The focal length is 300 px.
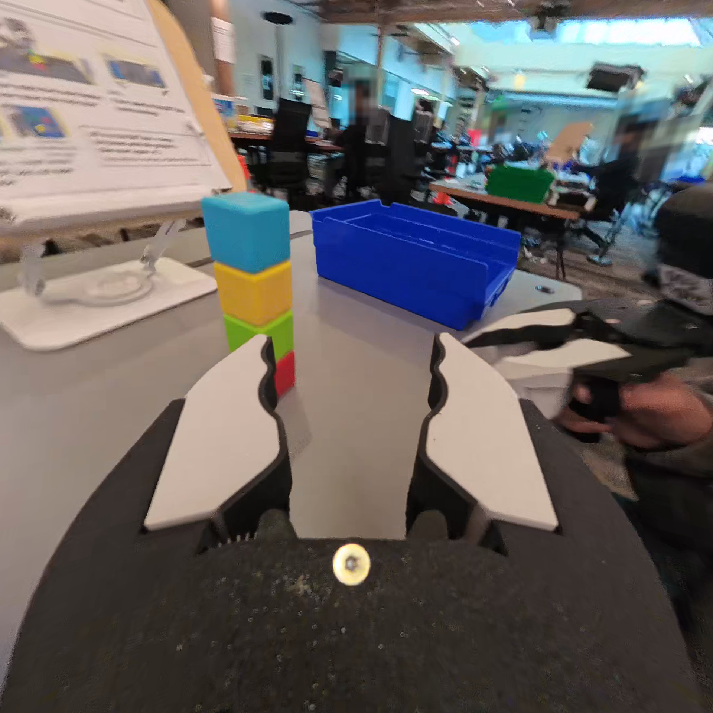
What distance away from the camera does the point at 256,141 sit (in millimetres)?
2645

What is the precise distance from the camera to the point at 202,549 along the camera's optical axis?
0.056 metres

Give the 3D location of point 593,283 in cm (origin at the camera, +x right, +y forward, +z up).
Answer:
(218.0, 275.0, 67.4)

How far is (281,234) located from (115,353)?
9.48 inches

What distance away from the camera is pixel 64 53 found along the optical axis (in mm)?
271

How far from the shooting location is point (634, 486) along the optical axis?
0.968 ft

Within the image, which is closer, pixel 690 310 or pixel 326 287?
pixel 690 310

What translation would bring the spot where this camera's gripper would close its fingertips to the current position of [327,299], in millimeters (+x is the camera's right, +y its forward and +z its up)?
(-43, 315, 77)

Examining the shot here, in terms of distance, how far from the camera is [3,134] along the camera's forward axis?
9.37 inches

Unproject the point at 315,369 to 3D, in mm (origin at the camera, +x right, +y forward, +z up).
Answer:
(-45, 326, -14)

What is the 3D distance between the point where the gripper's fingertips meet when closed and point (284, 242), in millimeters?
115

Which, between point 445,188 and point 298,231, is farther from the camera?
point 445,188

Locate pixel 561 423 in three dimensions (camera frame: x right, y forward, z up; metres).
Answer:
(0.190, 0.277, -0.062)

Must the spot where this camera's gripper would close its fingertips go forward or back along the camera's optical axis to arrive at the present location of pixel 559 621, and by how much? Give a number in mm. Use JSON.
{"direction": "back", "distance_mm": 100}

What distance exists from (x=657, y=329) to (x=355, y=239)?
347 mm

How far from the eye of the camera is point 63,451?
0.735 ft

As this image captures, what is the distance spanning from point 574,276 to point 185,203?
3.446m

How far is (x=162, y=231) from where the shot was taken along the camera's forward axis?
0.410m

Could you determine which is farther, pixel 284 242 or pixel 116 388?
pixel 116 388

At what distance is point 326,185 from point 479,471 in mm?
4387

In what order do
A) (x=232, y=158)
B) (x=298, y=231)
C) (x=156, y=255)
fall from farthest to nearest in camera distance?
(x=298, y=231) → (x=156, y=255) → (x=232, y=158)

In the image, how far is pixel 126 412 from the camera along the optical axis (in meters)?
0.258

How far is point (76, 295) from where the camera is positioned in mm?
380

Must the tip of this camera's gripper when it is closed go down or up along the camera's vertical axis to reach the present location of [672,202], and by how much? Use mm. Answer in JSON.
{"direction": "up", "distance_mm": 87}

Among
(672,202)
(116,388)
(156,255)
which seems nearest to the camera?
(672,202)

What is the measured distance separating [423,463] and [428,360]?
0.299 metres

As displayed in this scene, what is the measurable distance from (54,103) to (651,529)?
2.247 ft
